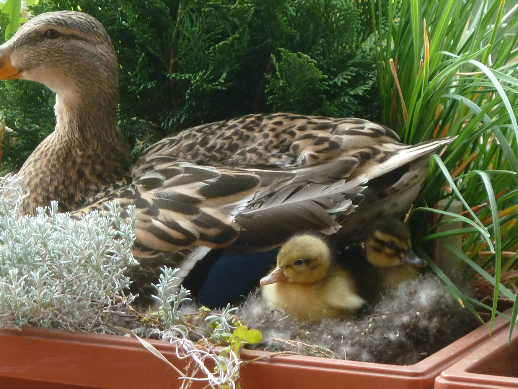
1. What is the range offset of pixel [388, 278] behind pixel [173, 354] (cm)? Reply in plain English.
The depth gap between pixel [173, 354] and the farther pixel [388, 278] is 12.4 cm.
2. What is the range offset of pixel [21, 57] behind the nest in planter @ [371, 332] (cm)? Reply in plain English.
The depth gap between the nest in planter @ [371, 332] and the farther pixel [21, 57] is 11.4 cm.
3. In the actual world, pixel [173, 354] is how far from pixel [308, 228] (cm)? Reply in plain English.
The distance from pixel [173, 354] to pixel [308, 228] is 11.8 cm.
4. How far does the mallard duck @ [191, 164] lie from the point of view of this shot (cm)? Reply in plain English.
The camera is separated from the mallard duck @ [191, 164] by 67.1 cm.
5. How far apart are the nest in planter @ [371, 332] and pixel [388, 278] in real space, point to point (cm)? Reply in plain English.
Pixel [388, 278] lies at a distance from the nest in planter @ [371, 332] of about 8.0 cm.
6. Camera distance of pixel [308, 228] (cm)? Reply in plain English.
Seen from the camera, pixel [308, 228] lies at a depth of 62.8 cm.
